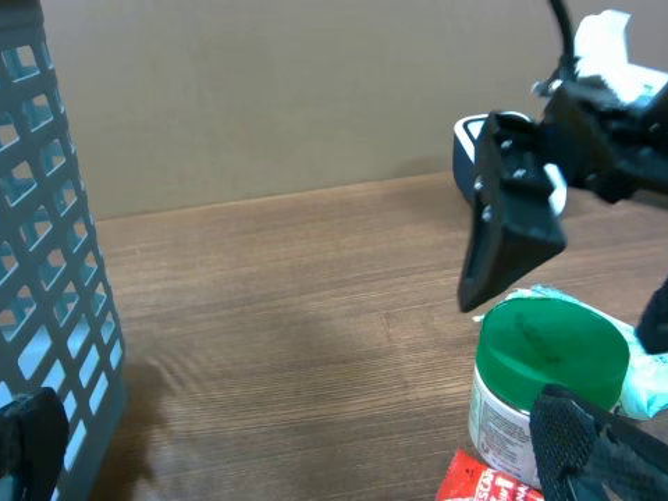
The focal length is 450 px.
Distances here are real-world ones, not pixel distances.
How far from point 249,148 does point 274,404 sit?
1.198 ft

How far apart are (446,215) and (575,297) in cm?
17.5

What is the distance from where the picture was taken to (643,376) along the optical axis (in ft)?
0.896

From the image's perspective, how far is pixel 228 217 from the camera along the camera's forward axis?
22.63 inches

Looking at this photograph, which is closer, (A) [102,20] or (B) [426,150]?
(A) [102,20]

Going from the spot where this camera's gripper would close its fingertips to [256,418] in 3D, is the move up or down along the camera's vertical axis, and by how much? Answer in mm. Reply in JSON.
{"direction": "down", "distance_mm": 80}

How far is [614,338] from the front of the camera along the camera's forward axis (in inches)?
8.91

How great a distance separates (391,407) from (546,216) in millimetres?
189

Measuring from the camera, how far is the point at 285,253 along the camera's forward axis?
0.485 metres

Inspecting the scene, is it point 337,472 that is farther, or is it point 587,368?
point 337,472

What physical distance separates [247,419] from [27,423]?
0.244m

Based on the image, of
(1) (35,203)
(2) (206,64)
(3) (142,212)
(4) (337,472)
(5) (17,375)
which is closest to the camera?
(5) (17,375)

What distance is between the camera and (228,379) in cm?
33.5

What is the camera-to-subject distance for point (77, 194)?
25.3 cm

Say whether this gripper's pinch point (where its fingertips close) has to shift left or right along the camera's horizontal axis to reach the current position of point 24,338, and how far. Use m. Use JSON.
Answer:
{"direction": "left", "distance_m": 0.129}

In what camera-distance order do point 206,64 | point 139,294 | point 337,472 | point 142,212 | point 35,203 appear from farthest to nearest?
point 142,212, point 206,64, point 139,294, point 337,472, point 35,203

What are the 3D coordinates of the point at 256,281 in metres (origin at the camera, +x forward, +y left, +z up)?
(0.445, 0.077, -0.031)

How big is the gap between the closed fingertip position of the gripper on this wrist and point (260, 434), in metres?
0.219

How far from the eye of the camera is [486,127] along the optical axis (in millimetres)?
190

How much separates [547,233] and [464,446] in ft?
0.572

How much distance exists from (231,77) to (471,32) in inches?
11.36

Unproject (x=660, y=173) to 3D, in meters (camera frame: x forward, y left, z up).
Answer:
(0.142, -0.098, 0.023)

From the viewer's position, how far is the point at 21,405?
7.6 centimetres

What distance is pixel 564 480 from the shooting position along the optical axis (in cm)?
8.3

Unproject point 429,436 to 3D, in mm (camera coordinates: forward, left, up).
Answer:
(284, -59, -115)

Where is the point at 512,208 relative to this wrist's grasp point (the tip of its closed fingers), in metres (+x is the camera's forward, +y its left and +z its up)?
(0.063, -0.068, 0.048)

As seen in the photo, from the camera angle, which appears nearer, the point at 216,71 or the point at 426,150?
the point at 216,71
